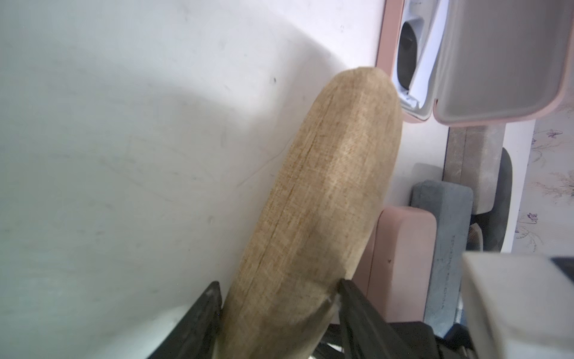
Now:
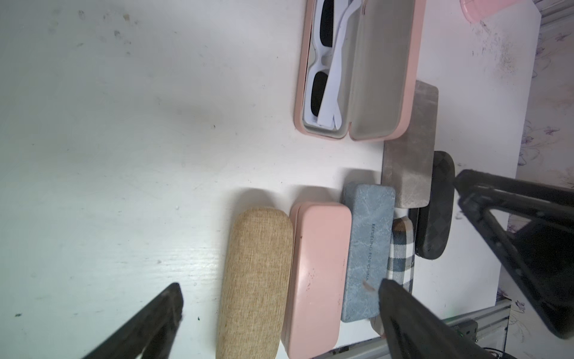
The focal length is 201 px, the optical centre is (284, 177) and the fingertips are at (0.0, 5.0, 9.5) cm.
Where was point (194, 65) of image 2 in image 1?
out of view
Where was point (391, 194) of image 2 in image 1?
[470, 197]
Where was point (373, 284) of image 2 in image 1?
[445, 315]
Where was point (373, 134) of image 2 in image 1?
[478, 116]
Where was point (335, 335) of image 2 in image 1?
out of view
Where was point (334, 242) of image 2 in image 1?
[420, 264]
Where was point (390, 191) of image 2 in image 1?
[469, 193]
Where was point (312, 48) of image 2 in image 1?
out of view
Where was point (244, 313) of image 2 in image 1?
out of view
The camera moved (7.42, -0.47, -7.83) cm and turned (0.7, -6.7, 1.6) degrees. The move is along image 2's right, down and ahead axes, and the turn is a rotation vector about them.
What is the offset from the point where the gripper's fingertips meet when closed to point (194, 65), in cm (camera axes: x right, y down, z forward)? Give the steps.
Match in image 1: out of view, so can't triangulate
Depth: about 18.1 cm
Right of the camera: about -8.1 cm
Down from the camera: about -9.5 cm
From the fingertips = (right, down, depth) - fingertips = (-8.1, -9.5, 18.1) - (0.0, 5.0, 9.5) = (-8.1, -14.5, 8.6) cm
Between the fingers? no
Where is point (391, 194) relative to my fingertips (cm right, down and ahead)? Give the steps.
Match in image 1: (470, 197)
Lens distortion: small
With the camera's turn undone = (470, 197) rotated by (-0.7, 6.7, -1.6) degrees = (520, 196)
Parallax in x = 520 - 391 = 129 px
Pixels from centre = 520 - 284 = 236 px
Depth = (focal length * move right - pixels from centre * move ahead) / parallax = (201 * 7.42 - 236 * (-7.83)) / 129 = (1491.42 - (-1847.88)) / 129 = 3339.3 / 129 = 25.9 cm
Right of the camera: about 13.7 cm
Down from the camera: about 2.0 cm
From the fingertips = (right, down, depth) - fingertips = (13.7, 2.0, 25.9) - (0.0, 5.0, 9.5) = (13.7, -3.0, 16.4) cm
Between the fingers? no
